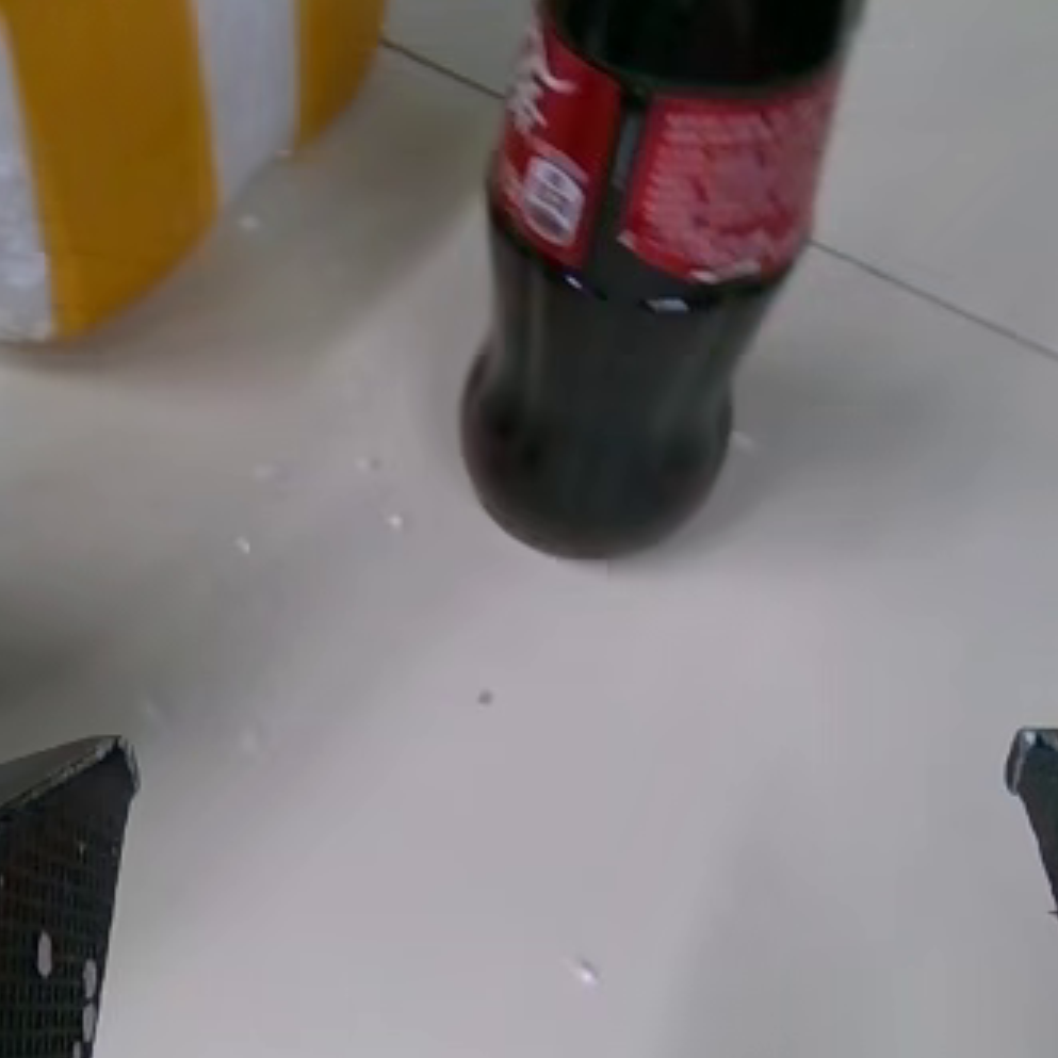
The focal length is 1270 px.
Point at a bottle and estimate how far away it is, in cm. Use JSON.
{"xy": [653, 177], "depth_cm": 19.2}
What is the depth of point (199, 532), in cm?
27.8
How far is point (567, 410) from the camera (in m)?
0.244
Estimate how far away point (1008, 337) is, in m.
0.323
